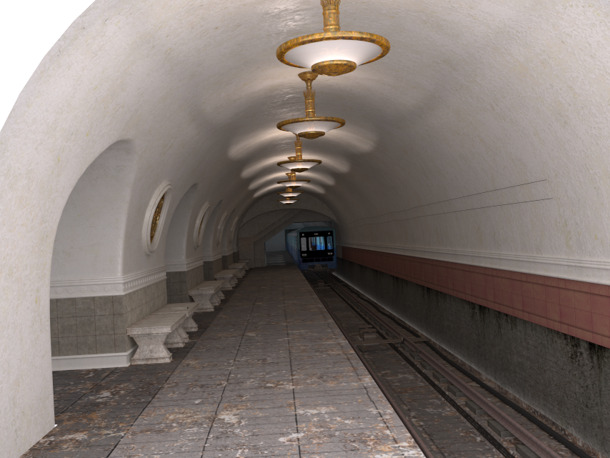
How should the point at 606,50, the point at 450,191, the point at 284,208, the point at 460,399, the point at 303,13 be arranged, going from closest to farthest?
the point at 606,50
the point at 303,13
the point at 460,399
the point at 450,191
the point at 284,208

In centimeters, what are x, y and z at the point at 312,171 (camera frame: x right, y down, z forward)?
(27, -205, 2277)

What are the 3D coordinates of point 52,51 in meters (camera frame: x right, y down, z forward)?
(-1.75, -1.22, 4.38)

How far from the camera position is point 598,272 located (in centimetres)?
682

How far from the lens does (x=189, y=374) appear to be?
25.8ft

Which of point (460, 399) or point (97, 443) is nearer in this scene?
point (97, 443)

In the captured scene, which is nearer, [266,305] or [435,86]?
[435,86]

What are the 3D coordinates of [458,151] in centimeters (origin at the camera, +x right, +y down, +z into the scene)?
(241, -122, 993)

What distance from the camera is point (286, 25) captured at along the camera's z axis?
275 inches

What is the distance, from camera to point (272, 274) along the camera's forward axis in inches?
1089

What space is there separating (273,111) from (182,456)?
25.4ft

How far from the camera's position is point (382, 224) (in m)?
20.1

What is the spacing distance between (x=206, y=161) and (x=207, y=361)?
495cm

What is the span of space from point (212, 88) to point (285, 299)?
922 cm

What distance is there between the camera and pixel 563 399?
8.11 m

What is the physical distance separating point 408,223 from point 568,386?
850 cm

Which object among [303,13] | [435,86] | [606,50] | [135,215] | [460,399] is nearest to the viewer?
[606,50]

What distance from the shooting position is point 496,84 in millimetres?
7185

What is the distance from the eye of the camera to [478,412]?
898 centimetres

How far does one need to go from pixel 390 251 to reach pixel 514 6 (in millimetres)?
14121

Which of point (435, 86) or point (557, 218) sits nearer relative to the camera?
point (557, 218)

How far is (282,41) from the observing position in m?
7.52

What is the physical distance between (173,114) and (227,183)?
31.6ft
